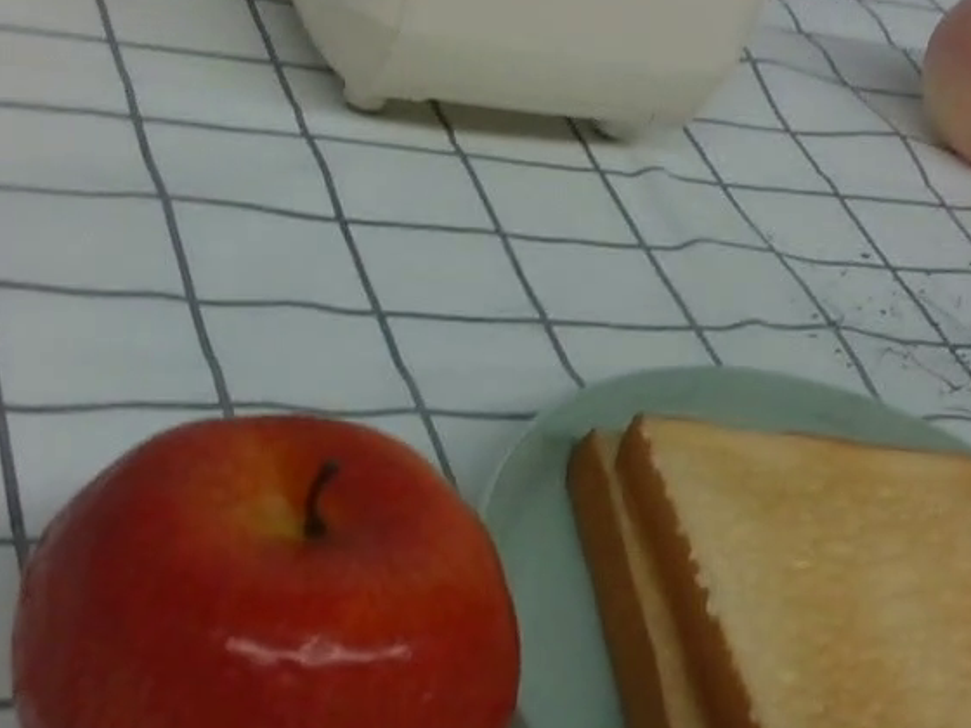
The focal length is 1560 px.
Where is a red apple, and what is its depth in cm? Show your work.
Pixel: (262, 623)
Opposite edges: (13, 658), (519, 658)
Size in pixels = 519 - 13 = 506 px
True size ≈ 7.6 cm
Depth = focal length * true size / size in pixels = 1560 * 7.6 / 506 = 23.4 cm
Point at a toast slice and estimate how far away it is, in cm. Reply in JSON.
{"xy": [933, 669], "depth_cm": 31.7}
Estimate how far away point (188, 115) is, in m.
0.437
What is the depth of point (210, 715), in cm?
21.9
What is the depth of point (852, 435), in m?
0.410
